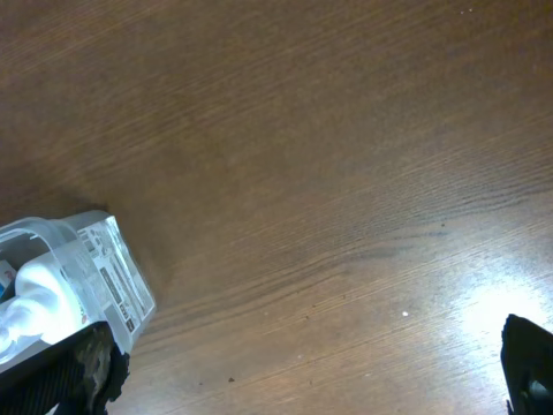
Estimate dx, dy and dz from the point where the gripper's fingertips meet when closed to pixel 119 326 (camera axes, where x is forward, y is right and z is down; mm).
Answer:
(193, -123, 56)

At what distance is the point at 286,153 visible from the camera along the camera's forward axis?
12.94 inches

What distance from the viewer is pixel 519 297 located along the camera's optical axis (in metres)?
0.340

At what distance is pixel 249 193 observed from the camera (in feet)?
1.106

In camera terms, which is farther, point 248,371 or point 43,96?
point 248,371

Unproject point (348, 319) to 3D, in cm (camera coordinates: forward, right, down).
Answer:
(35.4, 6.9, 10.7)

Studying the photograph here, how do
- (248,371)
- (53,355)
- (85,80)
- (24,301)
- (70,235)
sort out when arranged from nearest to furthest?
(53,355) → (24,301) → (70,235) → (85,80) → (248,371)

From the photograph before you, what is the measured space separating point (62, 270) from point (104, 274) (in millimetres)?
39

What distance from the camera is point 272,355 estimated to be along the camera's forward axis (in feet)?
1.200

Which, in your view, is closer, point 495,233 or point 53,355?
point 53,355

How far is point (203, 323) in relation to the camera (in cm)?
36.3

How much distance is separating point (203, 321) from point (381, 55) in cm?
29.0

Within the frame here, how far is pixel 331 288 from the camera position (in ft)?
1.146

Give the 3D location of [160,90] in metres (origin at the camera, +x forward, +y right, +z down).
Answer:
(0.325, -0.099, -0.101)

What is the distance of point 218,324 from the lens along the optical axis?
363 millimetres

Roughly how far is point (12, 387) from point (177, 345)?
32.7cm

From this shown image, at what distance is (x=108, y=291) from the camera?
293mm

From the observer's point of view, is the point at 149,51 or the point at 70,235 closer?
the point at 70,235

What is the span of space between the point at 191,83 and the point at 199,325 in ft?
0.734

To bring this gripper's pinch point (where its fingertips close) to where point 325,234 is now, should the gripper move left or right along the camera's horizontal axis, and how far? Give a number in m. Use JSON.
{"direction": "right", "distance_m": 0.041}

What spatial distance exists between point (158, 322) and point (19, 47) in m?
0.272

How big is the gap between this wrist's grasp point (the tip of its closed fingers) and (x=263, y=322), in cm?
27.6

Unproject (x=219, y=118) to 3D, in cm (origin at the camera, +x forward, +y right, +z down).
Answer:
(32.7, -4.9, -7.7)

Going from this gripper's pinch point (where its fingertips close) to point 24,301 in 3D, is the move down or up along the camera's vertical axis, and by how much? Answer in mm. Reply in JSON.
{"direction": "down", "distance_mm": 26}

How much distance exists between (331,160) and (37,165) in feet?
0.865

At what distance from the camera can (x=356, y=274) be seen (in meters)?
0.345

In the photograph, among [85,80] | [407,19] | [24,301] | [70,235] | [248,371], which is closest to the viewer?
[24,301]
